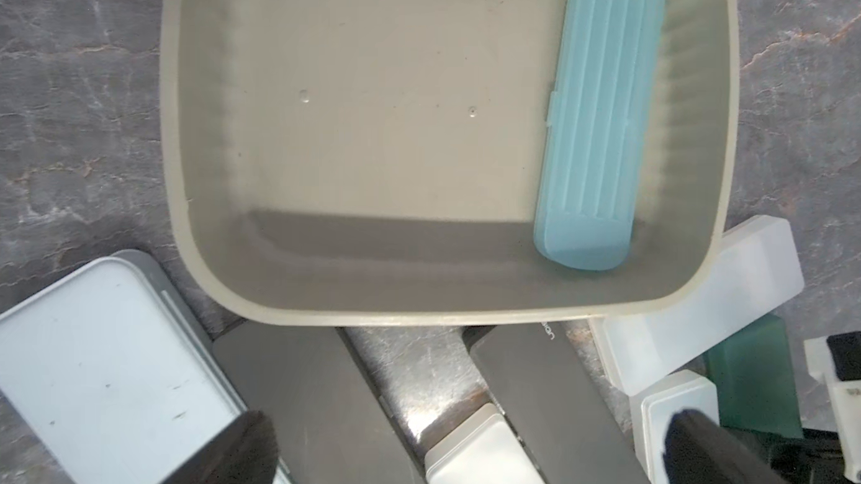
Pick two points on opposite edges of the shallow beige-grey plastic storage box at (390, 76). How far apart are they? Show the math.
Physical size: about 35.7 cm
Edge pixels: (161, 76), (737, 76)
Size in pixels = 737 - 161 = 576 px
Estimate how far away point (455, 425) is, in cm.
32.8
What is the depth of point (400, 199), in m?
0.305
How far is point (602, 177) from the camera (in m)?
0.317
